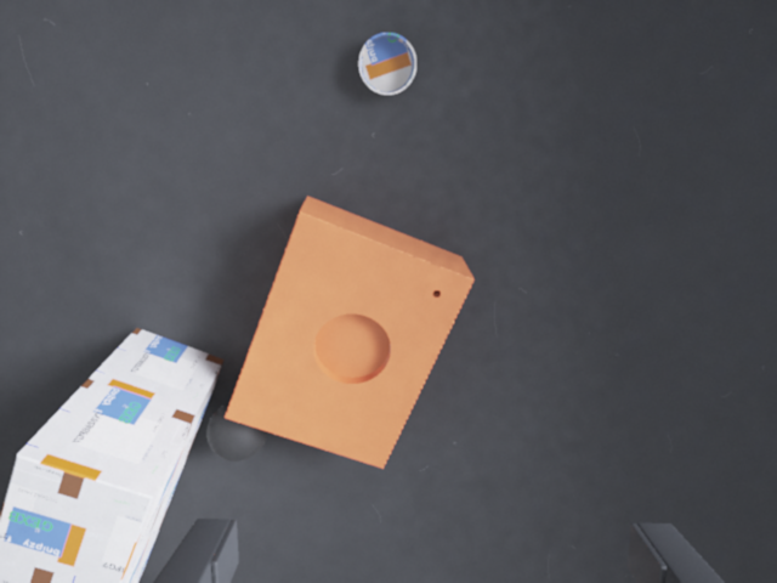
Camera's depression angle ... 70°
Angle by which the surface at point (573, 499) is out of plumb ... 90°
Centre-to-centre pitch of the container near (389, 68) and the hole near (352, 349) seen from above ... 16cm
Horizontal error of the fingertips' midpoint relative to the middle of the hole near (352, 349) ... 5cm
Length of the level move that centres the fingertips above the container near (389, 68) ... 12cm
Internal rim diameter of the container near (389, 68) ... 3cm
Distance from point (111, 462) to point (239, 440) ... 11cm
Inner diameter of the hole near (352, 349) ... 5cm
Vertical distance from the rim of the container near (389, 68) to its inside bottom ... 1cm
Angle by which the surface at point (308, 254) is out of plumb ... 90°
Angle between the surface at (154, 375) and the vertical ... 0°
